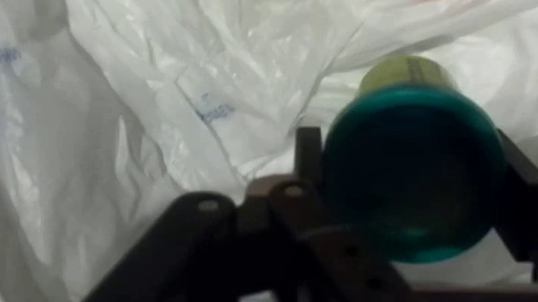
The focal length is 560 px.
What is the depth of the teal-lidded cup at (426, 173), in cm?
14.6
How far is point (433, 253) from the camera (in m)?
0.148
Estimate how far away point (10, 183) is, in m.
0.197
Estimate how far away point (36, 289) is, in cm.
18.5
